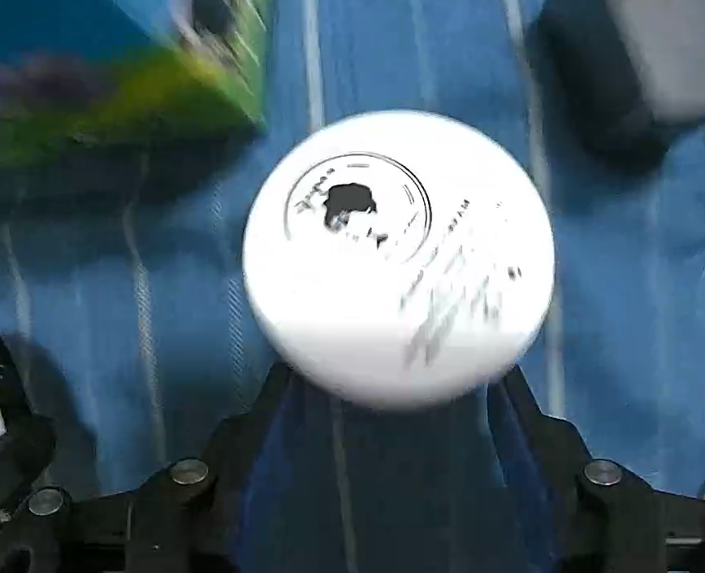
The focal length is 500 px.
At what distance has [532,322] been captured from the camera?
2.94 inches

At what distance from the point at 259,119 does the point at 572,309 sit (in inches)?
4.43

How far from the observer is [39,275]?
0.172 meters

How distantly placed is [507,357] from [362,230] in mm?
30

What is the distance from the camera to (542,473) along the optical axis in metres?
0.074

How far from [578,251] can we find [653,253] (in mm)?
25

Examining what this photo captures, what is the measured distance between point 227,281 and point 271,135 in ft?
0.158

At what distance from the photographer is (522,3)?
135 millimetres

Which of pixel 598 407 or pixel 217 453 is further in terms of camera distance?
pixel 598 407

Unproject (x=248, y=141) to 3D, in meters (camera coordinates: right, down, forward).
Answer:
(-0.034, -0.046, 0.153)

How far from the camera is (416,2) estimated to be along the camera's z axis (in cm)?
14.2

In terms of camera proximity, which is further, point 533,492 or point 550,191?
point 550,191

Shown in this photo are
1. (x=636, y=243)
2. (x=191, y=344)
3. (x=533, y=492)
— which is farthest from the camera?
(x=191, y=344)

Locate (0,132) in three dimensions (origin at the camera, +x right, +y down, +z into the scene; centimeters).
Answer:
(-12.8, -5.1, 14.0)

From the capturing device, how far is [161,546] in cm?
5.9

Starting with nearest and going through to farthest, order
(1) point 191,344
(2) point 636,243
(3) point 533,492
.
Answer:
(3) point 533,492
(2) point 636,243
(1) point 191,344

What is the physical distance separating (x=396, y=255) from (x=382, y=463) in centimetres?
9.4

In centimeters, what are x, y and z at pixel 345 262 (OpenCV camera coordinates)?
(-0.1, -0.4, 7.7)

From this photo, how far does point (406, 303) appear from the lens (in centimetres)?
7.5

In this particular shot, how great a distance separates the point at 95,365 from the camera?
0.551ft

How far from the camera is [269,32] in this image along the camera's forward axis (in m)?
0.151

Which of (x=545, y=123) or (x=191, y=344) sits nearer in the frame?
(x=545, y=123)

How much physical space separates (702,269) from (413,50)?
0.378ft
